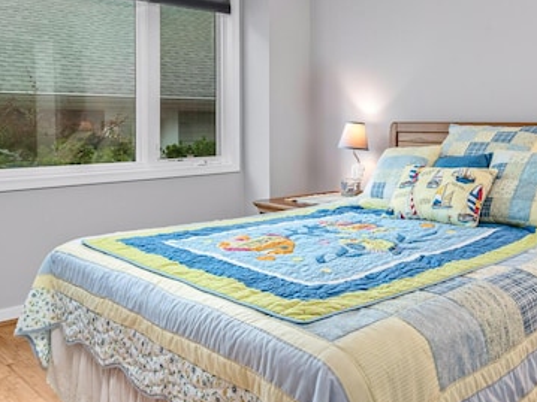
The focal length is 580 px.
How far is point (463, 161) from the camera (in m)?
2.896
